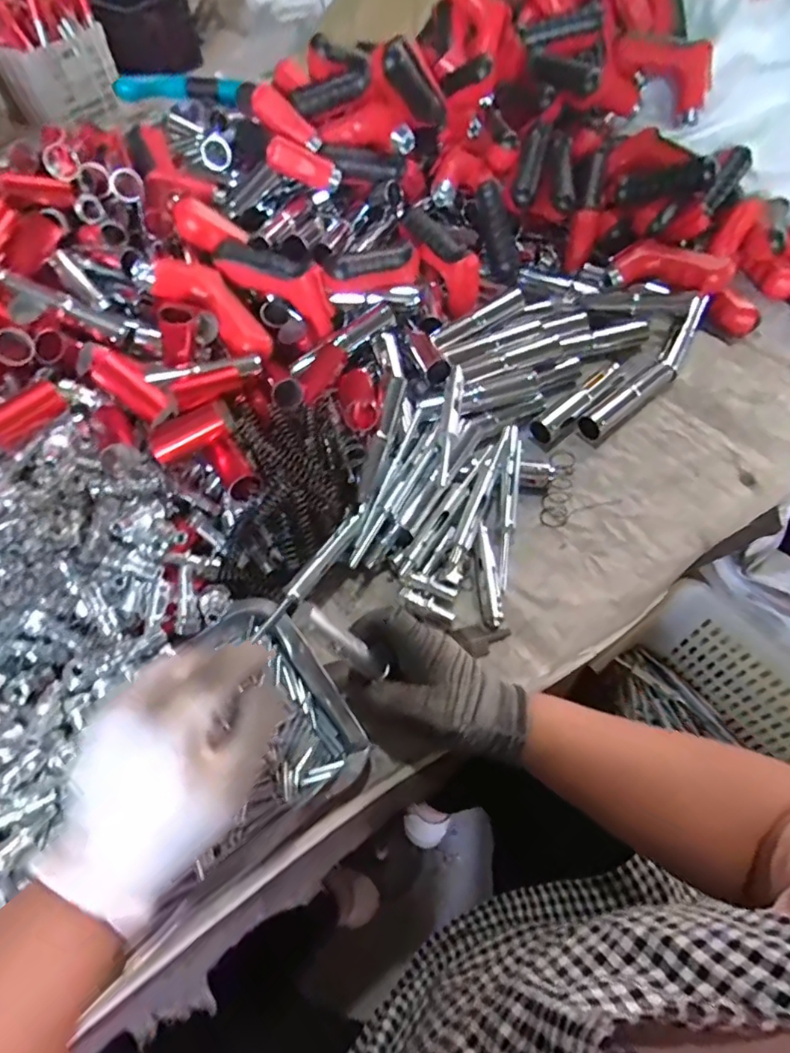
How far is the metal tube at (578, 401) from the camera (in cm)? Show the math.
Edge pixels: (532, 438), (622, 367)
Real size ≈ 12.0 cm
Size in the image = √((622 − 532)² + (438 − 367)²) = 115 px
Focal length ≈ 550 px
Distance from the camera = focal length × real size ÷ size in the image = 550 × 12.0 ÷ 115 = 57.4 cm
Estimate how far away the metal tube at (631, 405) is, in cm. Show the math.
Edge pixels: (582, 436), (673, 369)
Real size ≈ 11.9 cm
Size in the image = √((673 − 582)² + (436 − 369)²) = 113 px
Distance from the camera = focal length × real size ÷ size in the image = 550 × 11.9 ÷ 113 = 57.9 cm
